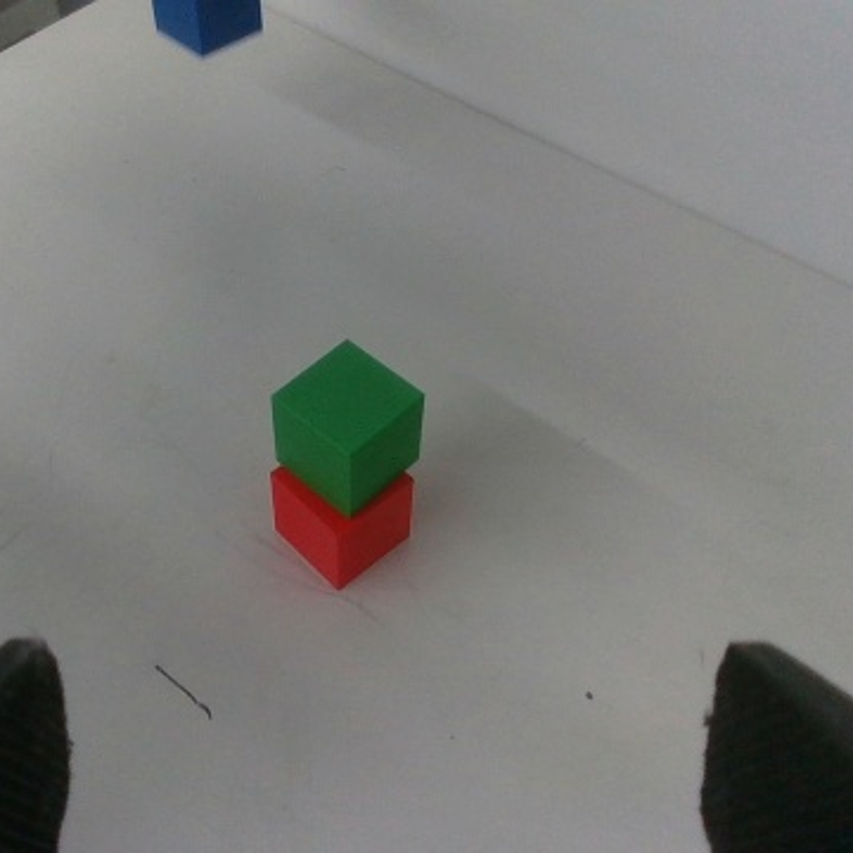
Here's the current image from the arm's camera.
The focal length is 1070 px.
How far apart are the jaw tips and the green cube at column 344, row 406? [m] 0.355 m
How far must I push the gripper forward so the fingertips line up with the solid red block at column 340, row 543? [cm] 35.6 cm
